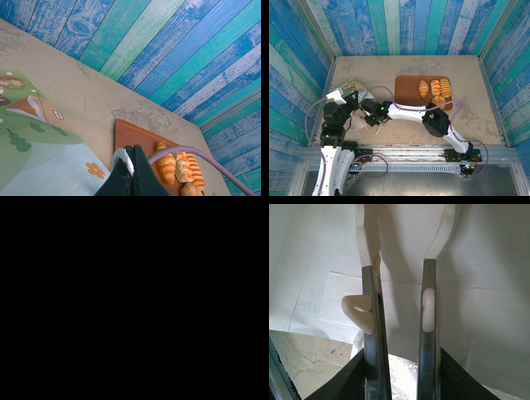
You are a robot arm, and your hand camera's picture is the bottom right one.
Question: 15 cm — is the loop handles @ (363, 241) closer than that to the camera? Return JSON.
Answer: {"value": true}

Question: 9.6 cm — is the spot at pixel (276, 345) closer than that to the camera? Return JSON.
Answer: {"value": false}

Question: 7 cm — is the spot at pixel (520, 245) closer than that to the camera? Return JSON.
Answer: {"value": false}

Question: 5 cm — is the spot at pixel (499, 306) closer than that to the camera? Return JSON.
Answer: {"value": false}

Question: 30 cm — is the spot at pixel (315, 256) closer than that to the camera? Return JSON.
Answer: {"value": true}

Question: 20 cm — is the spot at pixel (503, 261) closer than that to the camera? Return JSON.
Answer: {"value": true}

